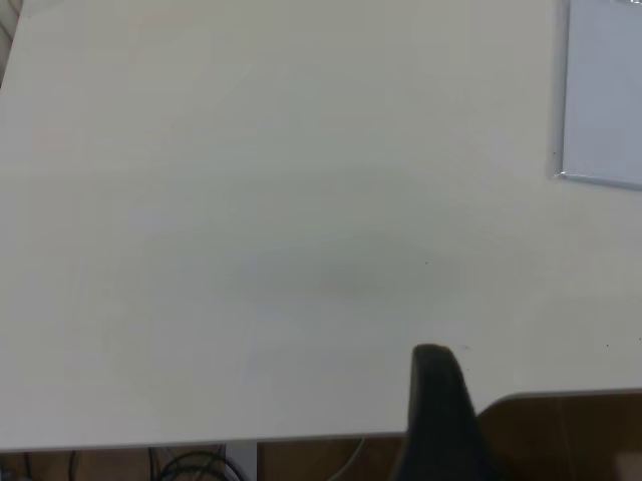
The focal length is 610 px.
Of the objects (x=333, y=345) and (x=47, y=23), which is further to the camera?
(x=47, y=23)

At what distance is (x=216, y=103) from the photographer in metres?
0.57

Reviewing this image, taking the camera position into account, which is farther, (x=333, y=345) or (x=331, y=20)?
(x=331, y=20)

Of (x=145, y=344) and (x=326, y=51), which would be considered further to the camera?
(x=326, y=51)

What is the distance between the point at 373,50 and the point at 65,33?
0.30 metres

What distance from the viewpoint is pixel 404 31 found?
601 millimetres

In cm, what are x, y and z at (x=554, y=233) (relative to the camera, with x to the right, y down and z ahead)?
(18.4, -1.1, 50.2)

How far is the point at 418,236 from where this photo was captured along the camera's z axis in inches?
19.84

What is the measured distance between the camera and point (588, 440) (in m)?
1.10

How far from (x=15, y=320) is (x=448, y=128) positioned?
15.42 inches

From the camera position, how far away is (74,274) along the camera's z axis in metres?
0.50

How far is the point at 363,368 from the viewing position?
0.46 metres

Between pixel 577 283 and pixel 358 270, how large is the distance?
170 millimetres

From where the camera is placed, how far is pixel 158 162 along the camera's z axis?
0.54 meters

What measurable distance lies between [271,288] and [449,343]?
144 millimetres

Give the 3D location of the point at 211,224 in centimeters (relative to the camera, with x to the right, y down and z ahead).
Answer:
(-9.8, -1.9, 51.4)

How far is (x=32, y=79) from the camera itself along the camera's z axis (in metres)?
0.59

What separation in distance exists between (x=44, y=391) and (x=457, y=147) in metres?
0.39

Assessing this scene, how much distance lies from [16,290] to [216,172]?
185mm

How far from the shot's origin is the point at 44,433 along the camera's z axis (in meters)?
0.44

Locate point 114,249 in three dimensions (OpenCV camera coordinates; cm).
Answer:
(-17.5, 0.1, 50.7)
